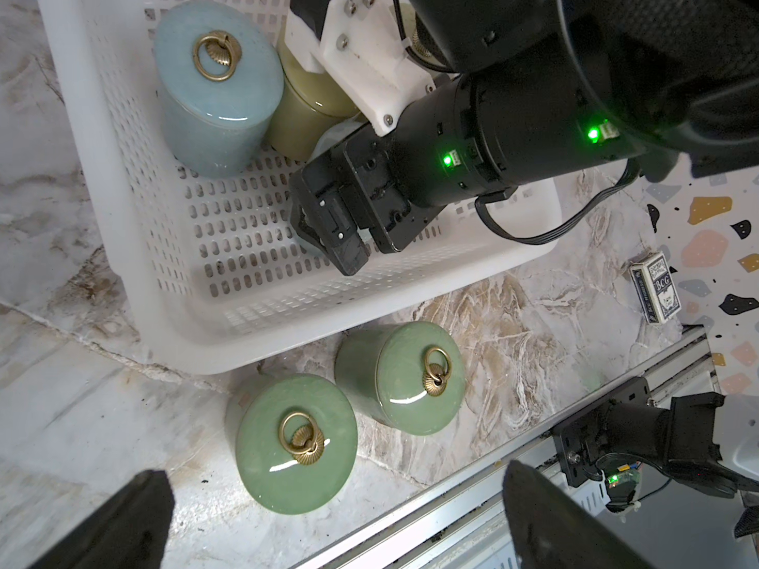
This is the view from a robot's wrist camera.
In my own camera frame, to point at the pale blue tea canister at (214, 57) I have to go up.
The side offset from the fingertips to the basket at (231, 295) works out to nine centimetres left.
Horizontally, the pale blue tea canister at (214, 57) is offset from the gripper to the left.
Depth-wise, along the approach, the basket at (231, 295) lies in front of the fingers by nineteen centimetres.
